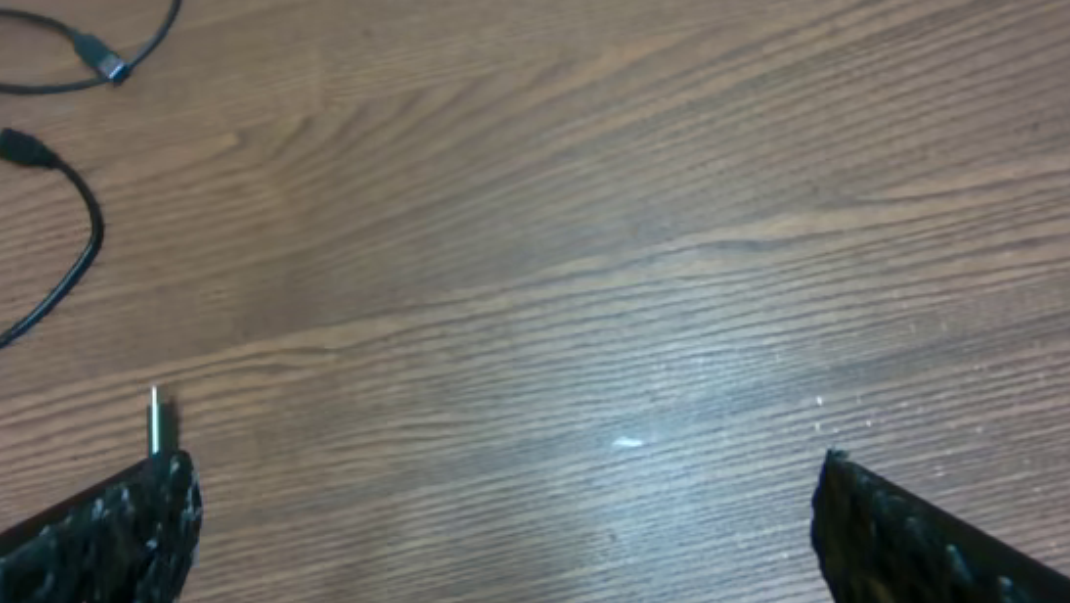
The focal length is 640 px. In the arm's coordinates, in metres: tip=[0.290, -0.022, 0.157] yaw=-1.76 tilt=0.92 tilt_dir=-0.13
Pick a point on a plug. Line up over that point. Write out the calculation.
Plug: at (18, 147)
Spot straight below the gripper: (542, 544)
Offset right in the picture ≈ -0.277 m
Offset up in the picture ≈ 0.192 m
Picture right, in the arm's axes = (cos(yaw), sin(yaw)) = (cos(-1.76), sin(-1.76)) = (-0.188, -0.982)
Picture up, in the arm's axes = (-sin(yaw), cos(yaw)) = (0.982, -0.188)
Move = offset right * picture right + offset up * picture up = -0.277 * (-0.188, -0.982) + 0.192 * (0.982, -0.188) = (0.241, 0.236) m
New position = tip + move = (0.290, -0.022) + (0.241, 0.236) = (0.531, 0.214) m
Distance to move = sqrt(0.241^2 + 0.236^2) = 0.337 m
Lined up already (within 0.02 m)? 0.337 >= 0.02, so no
